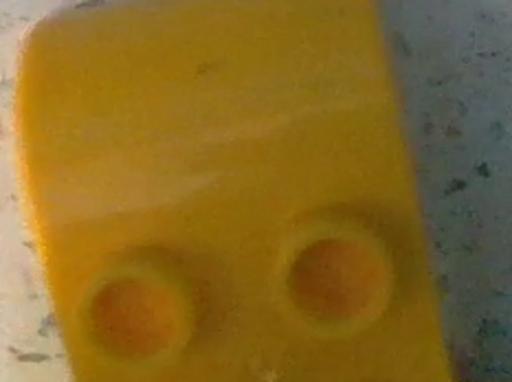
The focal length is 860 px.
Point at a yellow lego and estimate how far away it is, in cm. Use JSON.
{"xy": [218, 167], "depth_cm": 7.1}
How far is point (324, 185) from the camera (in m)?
0.071
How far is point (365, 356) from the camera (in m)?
0.073
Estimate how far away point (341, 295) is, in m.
0.072
